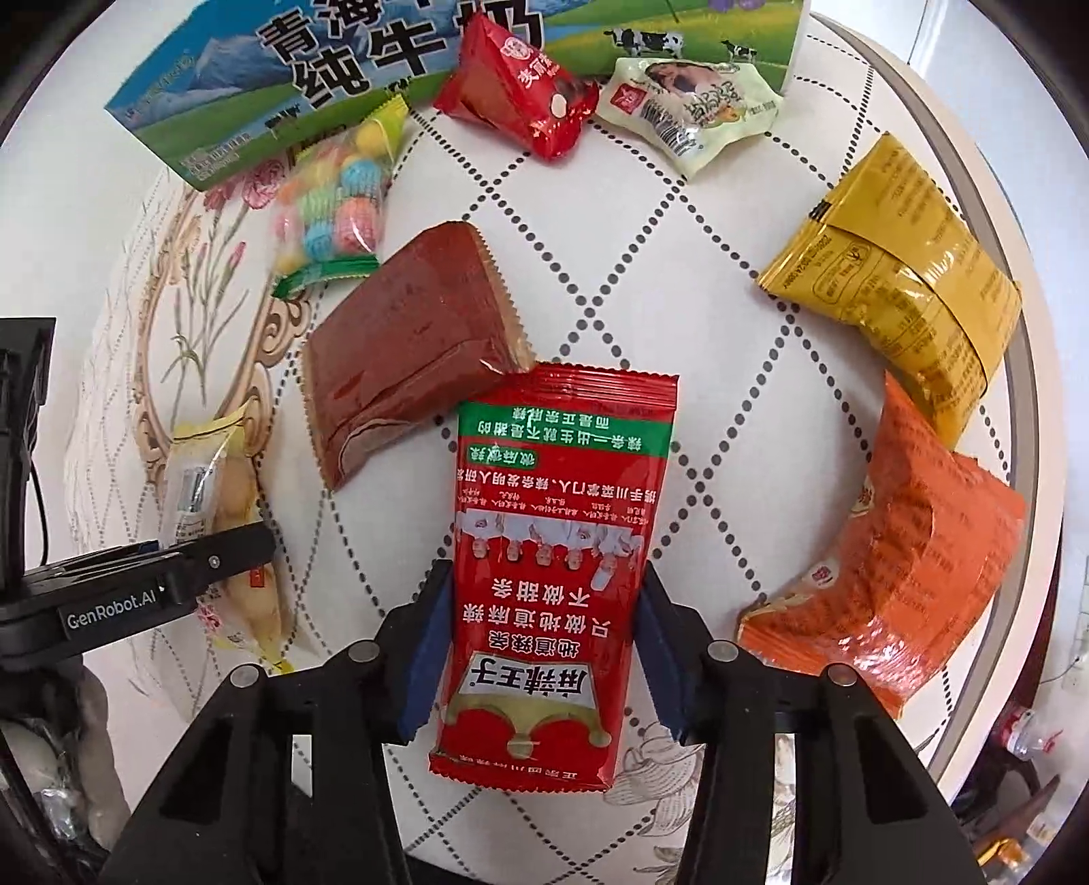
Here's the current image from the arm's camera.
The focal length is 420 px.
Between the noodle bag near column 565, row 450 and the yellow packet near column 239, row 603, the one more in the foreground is the noodle bag.
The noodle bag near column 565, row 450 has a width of 50 millimetres.
